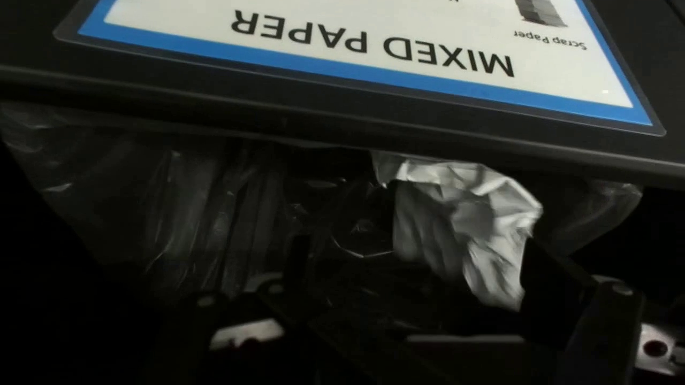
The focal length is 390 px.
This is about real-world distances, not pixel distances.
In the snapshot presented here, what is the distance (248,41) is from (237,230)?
1.234 feet

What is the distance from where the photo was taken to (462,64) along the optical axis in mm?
204

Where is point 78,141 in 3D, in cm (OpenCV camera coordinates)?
(-16.7, -3.3, 24.7)

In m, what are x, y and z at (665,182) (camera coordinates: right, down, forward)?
(0.167, -0.006, 0.204)

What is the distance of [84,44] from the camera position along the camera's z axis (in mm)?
166

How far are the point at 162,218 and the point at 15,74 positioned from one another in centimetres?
27.2

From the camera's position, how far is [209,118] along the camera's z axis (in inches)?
6.77

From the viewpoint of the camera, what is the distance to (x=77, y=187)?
10.65 inches

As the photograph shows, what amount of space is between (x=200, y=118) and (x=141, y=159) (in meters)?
0.21

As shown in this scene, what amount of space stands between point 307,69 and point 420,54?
2.43 inches

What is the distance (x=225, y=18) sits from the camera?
191mm

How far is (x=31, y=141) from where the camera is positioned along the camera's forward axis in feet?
0.73

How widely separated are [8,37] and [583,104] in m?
0.27

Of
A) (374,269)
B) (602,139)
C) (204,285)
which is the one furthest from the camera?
(374,269)

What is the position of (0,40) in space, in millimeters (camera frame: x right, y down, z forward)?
(-140, -63, 160)

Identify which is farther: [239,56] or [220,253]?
[220,253]

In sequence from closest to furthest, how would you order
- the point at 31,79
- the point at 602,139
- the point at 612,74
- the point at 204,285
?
1. the point at 31,79
2. the point at 602,139
3. the point at 612,74
4. the point at 204,285

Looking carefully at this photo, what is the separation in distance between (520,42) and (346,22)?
103 mm

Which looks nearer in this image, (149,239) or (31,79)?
(31,79)

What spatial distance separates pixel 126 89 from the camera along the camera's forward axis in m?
0.16

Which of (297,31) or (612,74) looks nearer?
(297,31)

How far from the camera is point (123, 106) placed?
167 mm

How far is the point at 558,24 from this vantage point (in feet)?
0.81
